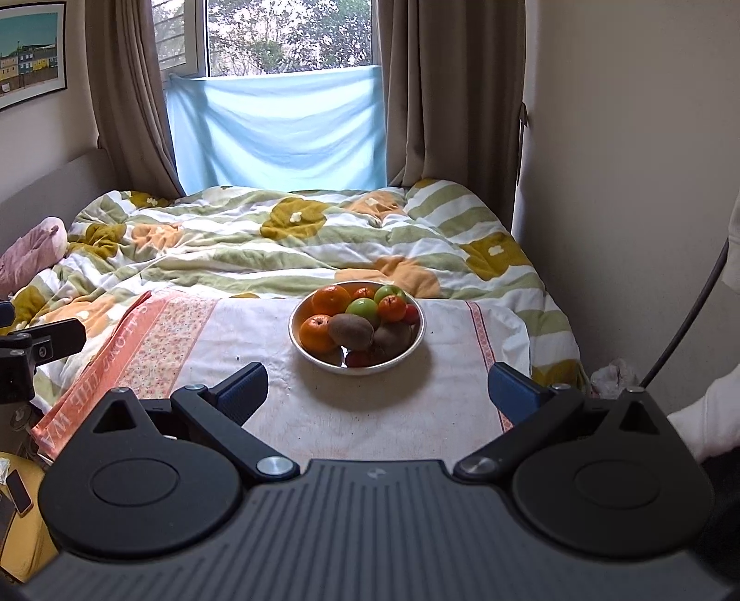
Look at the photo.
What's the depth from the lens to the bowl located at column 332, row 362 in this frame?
47.2 cm
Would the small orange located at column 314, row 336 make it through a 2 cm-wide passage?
No
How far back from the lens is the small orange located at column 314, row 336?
46.6 cm
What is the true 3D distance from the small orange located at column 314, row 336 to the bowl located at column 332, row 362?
4.4 cm
